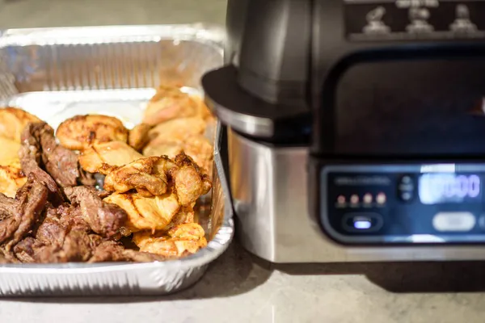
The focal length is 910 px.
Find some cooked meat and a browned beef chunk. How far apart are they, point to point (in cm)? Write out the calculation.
Cooked meat: at (160, 178), depth ≈ 88.1 cm
Browned beef chunk: at (59, 238), depth ≈ 83.9 cm
Offset in the image plane ≈ 10.5 cm
Depth offset = 88.1 − 83.9 = 4.2 cm
Total distance = √(offset in the image plane² + depth offset²) = √(10.5² + 4.2²) = 11.3 cm
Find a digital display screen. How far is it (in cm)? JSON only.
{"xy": [449, 188], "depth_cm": 73.8}
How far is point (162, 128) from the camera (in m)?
1.044
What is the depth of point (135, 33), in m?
1.117
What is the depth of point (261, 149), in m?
0.748
